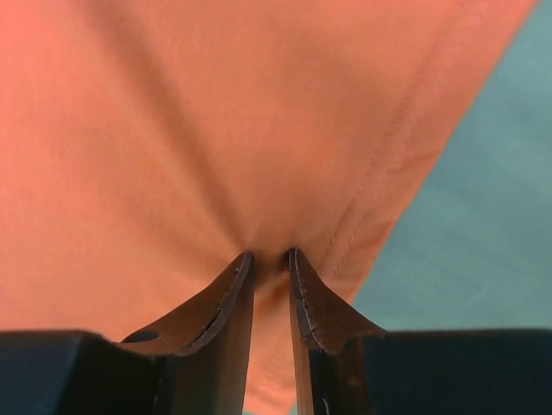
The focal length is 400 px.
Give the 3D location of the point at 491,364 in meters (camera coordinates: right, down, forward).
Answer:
(0.018, 0.013, 0.031)

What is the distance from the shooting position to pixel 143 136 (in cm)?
12.4

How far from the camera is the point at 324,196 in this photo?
0.439 feet

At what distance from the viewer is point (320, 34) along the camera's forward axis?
0.360 ft

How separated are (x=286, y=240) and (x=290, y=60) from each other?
0.06m

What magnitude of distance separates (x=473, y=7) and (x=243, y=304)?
4.04 inches

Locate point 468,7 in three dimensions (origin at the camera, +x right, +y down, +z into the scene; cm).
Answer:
(5.3, -5.5, 10.6)

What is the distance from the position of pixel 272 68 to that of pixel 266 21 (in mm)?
13

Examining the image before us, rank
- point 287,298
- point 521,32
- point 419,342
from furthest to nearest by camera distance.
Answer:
point 287,298 → point 521,32 → point 419,342

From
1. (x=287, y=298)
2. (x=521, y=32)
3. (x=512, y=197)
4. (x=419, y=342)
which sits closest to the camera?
(x=419, y=342)

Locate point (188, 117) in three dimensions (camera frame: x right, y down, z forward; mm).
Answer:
(-27, -28, 121)

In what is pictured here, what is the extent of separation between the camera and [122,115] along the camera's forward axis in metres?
0.12

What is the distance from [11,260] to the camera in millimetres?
149

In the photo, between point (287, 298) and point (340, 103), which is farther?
point (287, 298)

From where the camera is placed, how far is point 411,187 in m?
0.13

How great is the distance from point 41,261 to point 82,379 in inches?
5.43

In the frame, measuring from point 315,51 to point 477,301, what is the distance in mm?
122

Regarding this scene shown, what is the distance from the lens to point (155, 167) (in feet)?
0.42

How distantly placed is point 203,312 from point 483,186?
10.3 centimetres

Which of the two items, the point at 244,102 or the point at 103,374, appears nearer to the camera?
the point at 103,374

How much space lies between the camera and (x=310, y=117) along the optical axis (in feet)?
0.40

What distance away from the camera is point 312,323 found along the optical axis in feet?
0.26

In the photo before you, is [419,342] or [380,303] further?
[380,303]
